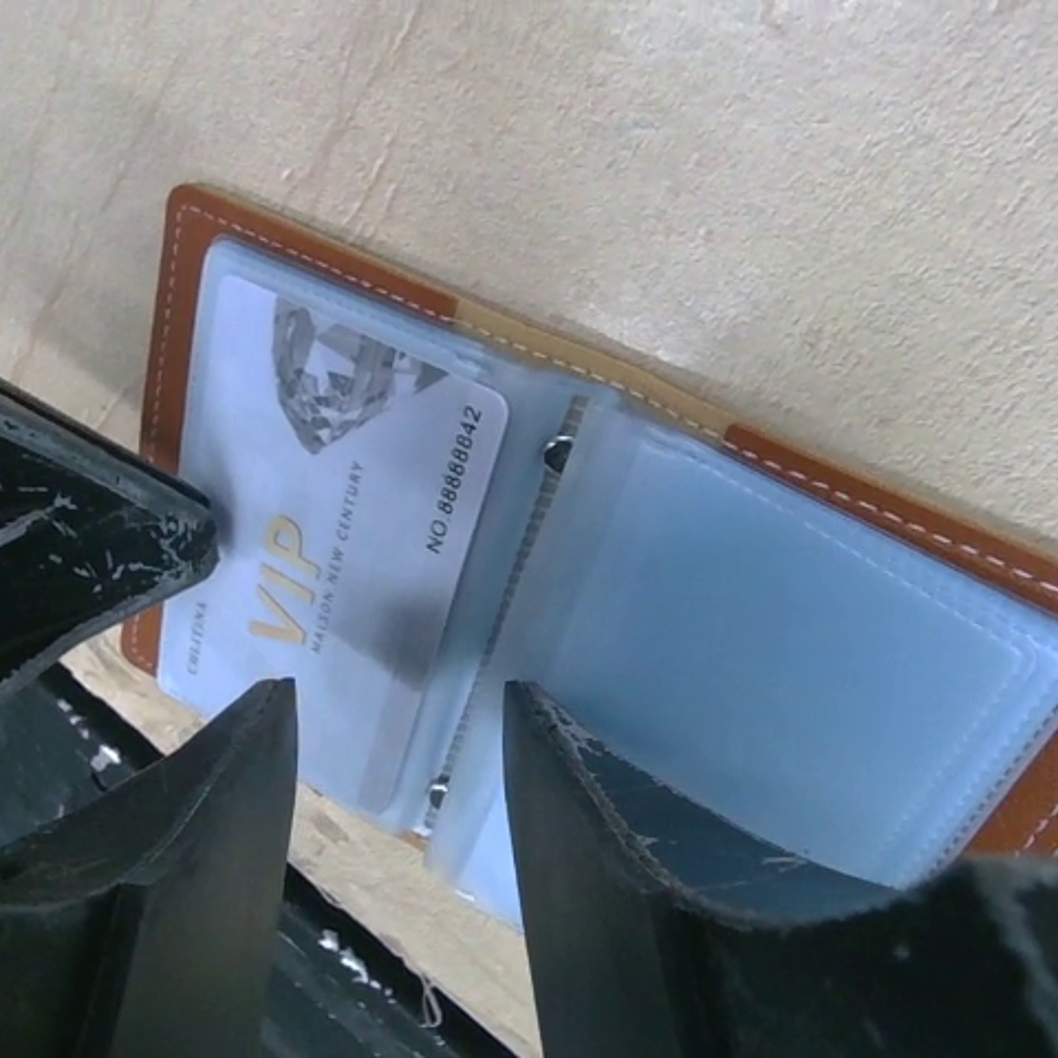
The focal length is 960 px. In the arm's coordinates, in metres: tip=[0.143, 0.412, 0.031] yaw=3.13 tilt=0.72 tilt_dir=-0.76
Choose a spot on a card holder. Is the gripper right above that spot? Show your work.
Card holder: pixel (854, 662)
Where the gripper would land: (439, 678)
Offset right in the image ≈ 0.061 m
Offset up in the image ≈ 0.019 m
Image right, in the arm's axes = (cos(yaw), sin(yaw)) = (cos(3.13), sin(3.13)) = (-1.000, 0.012)
Image up, in the arm's axes = (-sin(yaw), cos(yaw)) = (-0.012, -1.000)
Move = offset right × image right + offset up × image up = 0.061 × (-1.000, 0.012) + 0.019 × (-0.012, -1.000) = (-0.061, -0.018) m
Goal = tip + move = (0.143, 0.412) + (-0.061, -0.018) = (0.082, 0.394) m
Distance to move = √((-0.061)² + (-0.018)²) = 0.064 m
Lined up (within 0.02 m)? 0.064 ≥ 0.02, so no
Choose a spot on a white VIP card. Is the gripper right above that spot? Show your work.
White VIP card: pixel (340, 439)
Where the gripper would land: (439, 678)
Offset right in the image ≈ -0.017 m
Offset up in the image ≈ 0.039 m
Image right, in the arm's axes = (cos(yaw), sin(yaw)) = (cos(3.13), sin(3.13)) = (-1.000, 0.012)
Image up, in the arm's axes = (-sin(yaw), cos(yaw)) = (-0.012, -1.000)
Move = offset right × image right + offset up × image up = -0.017 × (-1.000, 0.012) + 0.039 × (-0.012, -1.000) = (0.017, -0.039) m
Goal = tip + move = (0.143, 0.412) + (0.017, -0.039) = (0.160, 0.373) m
Distance to move = √(0.017² + (-0.039)²) = 0.043 m
Lined up (within 0.02 m)? 0.043 ≥ 0.02, so no
